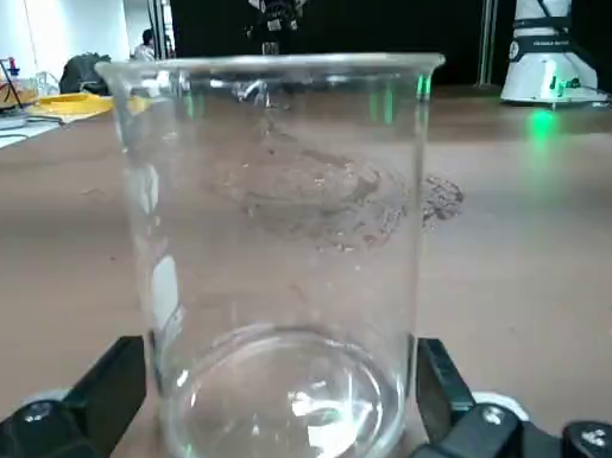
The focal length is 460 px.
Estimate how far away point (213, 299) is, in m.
0.158
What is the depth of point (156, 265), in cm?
16.0
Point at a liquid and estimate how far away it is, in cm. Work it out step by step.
Pixel: (285, 400)
Opposite edges: (169, 400), (403, 400)
Size in the image = 403 − 169 = 234 px
True size ≈ 7.8 cm
Distance = focal length × true size / size in the image = 460 × 7.8 / 234 = 15.3 cm
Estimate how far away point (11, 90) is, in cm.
116.1
